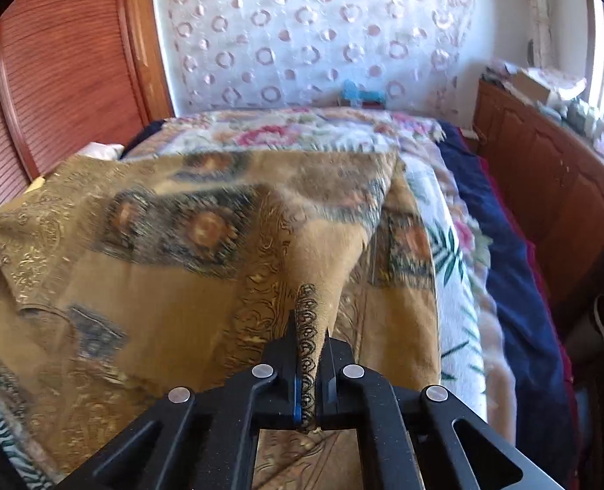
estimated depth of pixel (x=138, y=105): 97.9 cm.
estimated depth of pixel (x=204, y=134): 105.1 cm.
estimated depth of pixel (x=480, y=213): 63.6 cm.
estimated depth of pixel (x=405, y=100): 155.7 cm.
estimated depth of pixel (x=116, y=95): 83.4 cm.
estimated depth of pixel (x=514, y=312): 42.1 cm.
